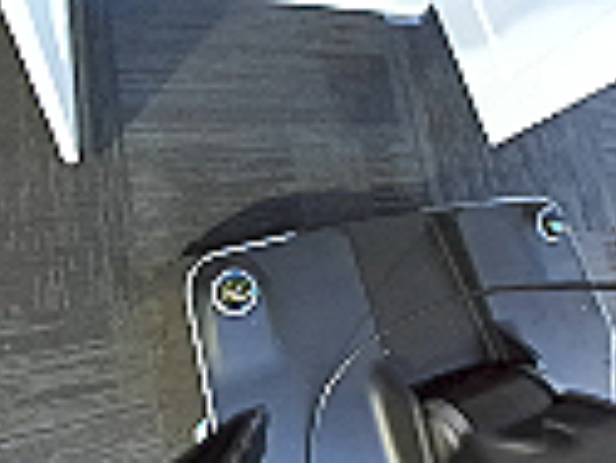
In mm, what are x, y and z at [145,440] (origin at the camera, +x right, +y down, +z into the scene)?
(-257, 333, 696)

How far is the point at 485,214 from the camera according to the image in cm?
69.8

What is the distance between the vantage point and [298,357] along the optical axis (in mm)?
527

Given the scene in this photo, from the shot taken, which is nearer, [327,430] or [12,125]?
[327,430]

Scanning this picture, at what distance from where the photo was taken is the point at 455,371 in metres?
0.606

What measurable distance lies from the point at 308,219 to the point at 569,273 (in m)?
0.472

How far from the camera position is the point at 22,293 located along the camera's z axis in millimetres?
681

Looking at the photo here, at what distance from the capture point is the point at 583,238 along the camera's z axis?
117.7cm

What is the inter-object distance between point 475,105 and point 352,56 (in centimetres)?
31.2

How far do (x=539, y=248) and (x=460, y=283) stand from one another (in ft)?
0.520

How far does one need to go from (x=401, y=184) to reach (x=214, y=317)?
610mm

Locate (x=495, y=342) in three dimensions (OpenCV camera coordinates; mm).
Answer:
(274, 162, 633)

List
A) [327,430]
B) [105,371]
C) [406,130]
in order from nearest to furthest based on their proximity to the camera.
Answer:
[327,430] → [105,371] → [406,130]

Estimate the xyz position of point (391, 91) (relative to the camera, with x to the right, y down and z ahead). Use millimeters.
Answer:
(196, -327, 1033)

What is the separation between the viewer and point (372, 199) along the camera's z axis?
0.950 meters

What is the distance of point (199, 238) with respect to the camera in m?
0.798

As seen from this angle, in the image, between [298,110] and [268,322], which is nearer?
[268,322]

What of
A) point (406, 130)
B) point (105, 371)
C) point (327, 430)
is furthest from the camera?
point (406, 130)

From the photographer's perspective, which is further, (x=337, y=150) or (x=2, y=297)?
(x=337, y=150)

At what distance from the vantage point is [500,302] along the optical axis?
646 millimetres

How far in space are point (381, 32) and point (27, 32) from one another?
83.7 cm

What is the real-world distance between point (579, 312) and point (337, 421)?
0.450 m

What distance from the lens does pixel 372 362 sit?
1.815ft
